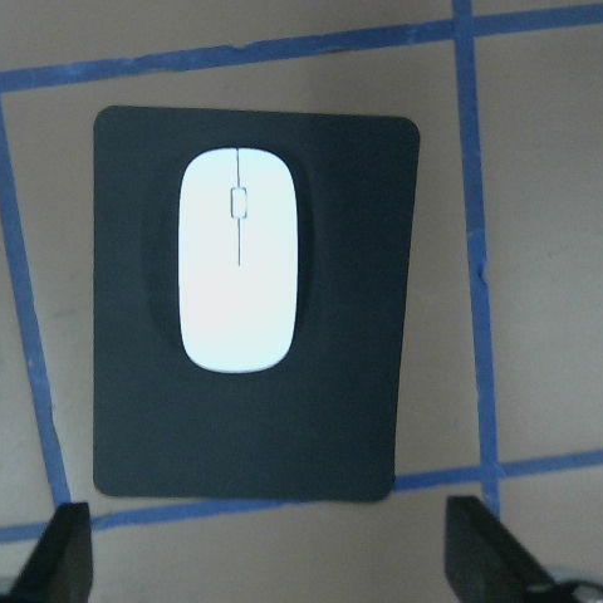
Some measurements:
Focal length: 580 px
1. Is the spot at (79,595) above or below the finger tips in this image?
Below.
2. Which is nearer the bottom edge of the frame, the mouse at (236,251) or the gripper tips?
The gripper tips.
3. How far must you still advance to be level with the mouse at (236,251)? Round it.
0.14 m.
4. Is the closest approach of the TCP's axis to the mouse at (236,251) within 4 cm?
No.
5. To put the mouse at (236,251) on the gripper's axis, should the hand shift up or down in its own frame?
Up.
